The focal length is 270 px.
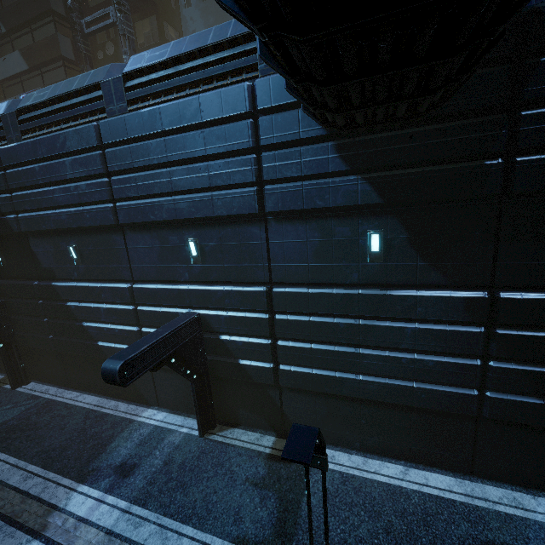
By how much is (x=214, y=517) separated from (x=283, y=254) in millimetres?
7896

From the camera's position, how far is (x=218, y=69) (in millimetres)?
8164

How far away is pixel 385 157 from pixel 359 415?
798 centimetres

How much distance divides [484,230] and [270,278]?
5928 mm

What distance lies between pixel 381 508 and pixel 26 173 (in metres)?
17.6

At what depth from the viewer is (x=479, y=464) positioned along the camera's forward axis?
8125mm

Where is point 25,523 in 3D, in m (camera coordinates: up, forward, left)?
(-7.39, 8.03, 7.29)

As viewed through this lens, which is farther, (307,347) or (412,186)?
(307,347)

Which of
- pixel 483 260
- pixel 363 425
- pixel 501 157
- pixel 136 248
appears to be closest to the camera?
pixel 501 157

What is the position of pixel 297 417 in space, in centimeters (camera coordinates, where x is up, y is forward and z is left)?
(-531, 997, -92)

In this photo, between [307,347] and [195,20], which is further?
[195,20]

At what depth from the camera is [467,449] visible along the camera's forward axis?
320 inches

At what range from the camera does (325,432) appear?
9703 millimetres

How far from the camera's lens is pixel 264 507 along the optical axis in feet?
26.1

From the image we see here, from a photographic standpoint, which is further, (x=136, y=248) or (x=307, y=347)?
(x=136, y=248)

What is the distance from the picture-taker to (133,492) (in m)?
8.70

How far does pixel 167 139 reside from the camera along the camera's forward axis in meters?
8.80

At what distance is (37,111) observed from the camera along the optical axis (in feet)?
36.2

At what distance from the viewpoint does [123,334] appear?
11.8 meters

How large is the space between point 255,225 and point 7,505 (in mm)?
11817

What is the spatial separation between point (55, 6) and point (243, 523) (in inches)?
1323

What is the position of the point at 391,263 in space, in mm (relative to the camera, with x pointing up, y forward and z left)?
(250, 7617, -3321)

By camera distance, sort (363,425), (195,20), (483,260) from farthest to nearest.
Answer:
1. (195,20)
2. (363,425)
3. (483,260)
